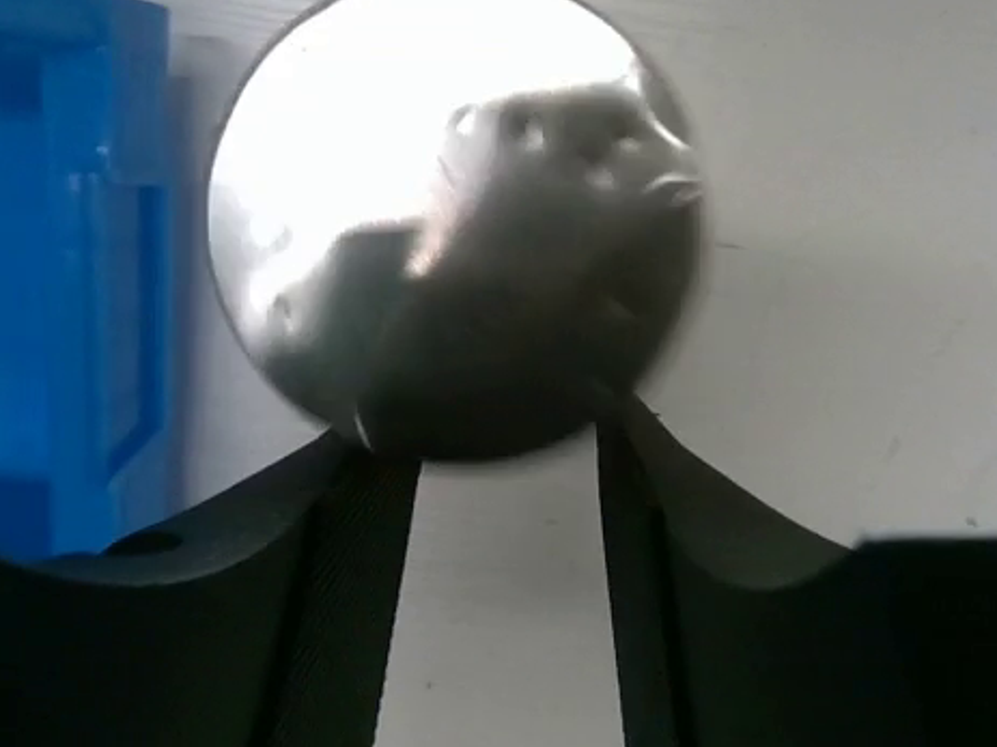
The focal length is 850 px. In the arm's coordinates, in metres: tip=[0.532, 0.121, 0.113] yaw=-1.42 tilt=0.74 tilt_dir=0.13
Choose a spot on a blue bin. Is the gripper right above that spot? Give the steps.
Blue bin: at (13, 186)
Going straight down, the gripper lands at: (507, 390)
Offset right in the image ≈ -0.143 m
Offset up in the image ≈ 0.034 m
Image right, in the arm's axes = (cos(yaw), sin(yaw)) = (cos(-1.42), sin(-1.42)) = (0.150, -0.989)
Image up, in the arm's axes = (-sin(yaw), cos(yaw)) = (0.989, 0.150)
Move = offset right × image right + offset up × image up = -0.143 × (0.150, -0.989) + 0.034 × (0.989, 0.150) = (0.012, 0.147) m
Target = tip + move = (0.532, 0.121) + (0.012, 0.147) = (0.544, 0.268) m
Distance to move = √(0.012² + 0.147²) = 0.147 m
Lined up (within 0.02 m)? 0.147 ≥ 0.02, so no
